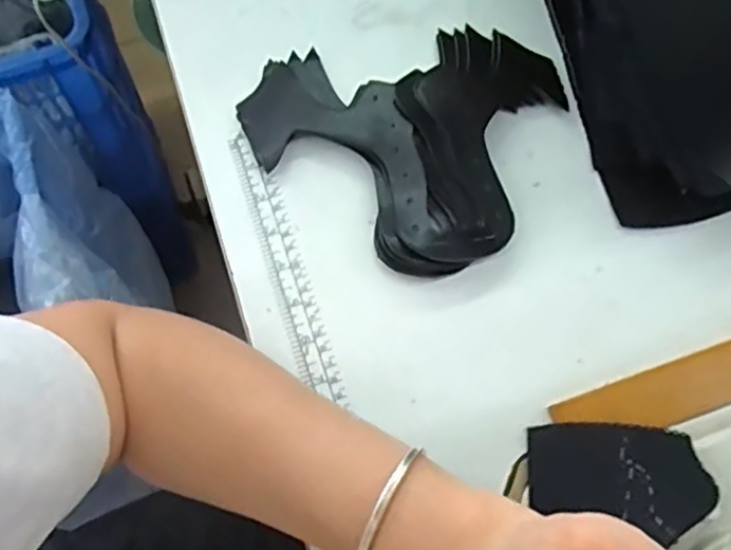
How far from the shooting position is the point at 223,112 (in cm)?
47.4

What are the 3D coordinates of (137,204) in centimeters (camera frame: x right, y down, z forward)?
(-35.0, -10.8, 107.3)

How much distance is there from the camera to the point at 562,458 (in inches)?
14.97

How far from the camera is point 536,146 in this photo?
0.471 meters

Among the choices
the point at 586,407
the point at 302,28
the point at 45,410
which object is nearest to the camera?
the point at 45,410

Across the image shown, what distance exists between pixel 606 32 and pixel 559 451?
0.263 meters

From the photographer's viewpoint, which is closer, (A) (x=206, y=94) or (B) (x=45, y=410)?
(B) (x=45, y=410)

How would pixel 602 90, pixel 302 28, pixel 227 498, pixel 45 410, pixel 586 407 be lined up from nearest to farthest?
1. pixel 45 410
2. pixel 227 498
3. pixel 586 407
4. pixel 602 90
5. pixel 302 28

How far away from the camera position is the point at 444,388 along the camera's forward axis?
40.4 cm

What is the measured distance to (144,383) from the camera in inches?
13.12

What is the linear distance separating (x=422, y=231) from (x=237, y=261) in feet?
0.385

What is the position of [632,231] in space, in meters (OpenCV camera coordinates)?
(0.172, -0.028, 0.450)

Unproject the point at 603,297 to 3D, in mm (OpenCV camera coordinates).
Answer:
(147, 14, 431)

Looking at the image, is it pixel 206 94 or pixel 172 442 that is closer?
pixel 172 442

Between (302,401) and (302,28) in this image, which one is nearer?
(302,401)

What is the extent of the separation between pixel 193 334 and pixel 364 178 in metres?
0.162

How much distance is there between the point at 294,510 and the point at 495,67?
319 mm

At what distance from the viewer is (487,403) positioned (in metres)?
0.403

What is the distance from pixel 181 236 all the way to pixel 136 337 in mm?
846

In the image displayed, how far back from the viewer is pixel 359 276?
0.435 metres

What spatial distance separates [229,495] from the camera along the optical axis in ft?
1.068

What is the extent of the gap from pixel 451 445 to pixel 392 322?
0.081 meters

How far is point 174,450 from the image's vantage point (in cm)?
32.8
